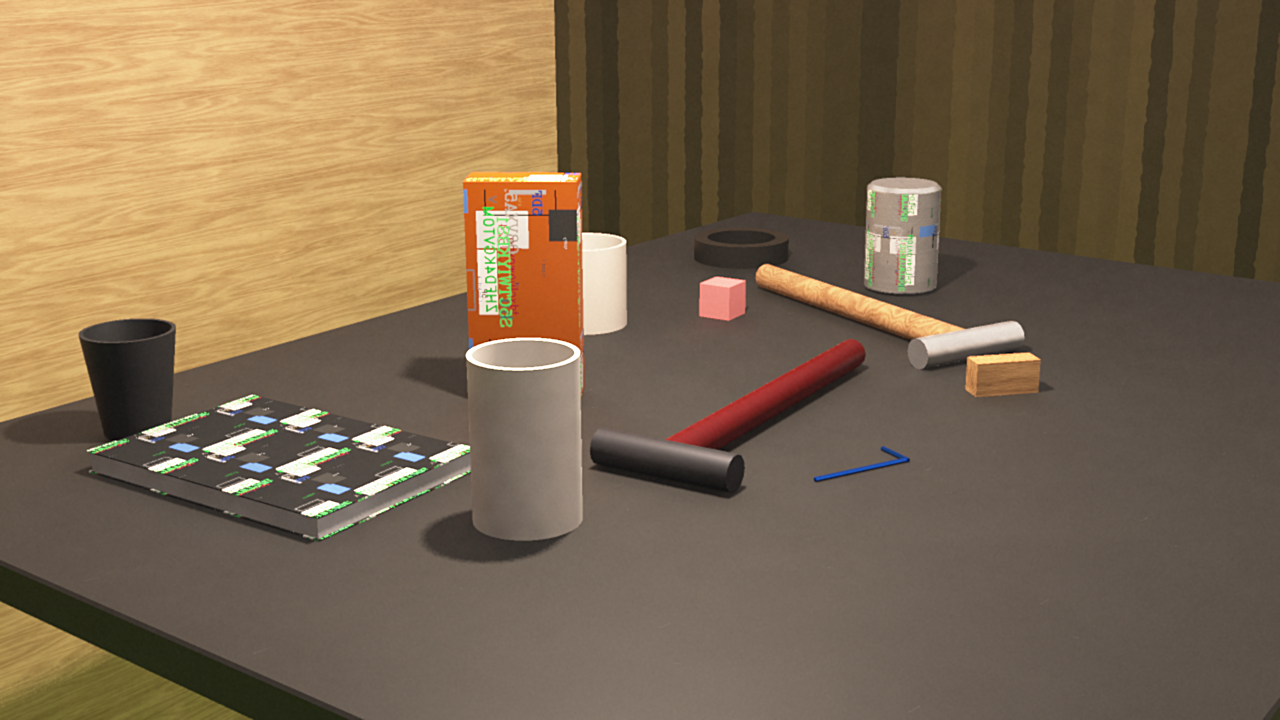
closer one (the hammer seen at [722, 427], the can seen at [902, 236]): hammer
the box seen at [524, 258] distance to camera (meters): 1.23
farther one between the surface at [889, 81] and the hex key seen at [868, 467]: surface at [889, 81]
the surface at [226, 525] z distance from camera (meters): 1.02
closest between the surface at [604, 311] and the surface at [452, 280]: surface at [604, 311]
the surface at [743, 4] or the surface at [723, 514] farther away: surface at [743, 4]
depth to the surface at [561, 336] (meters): 1.25
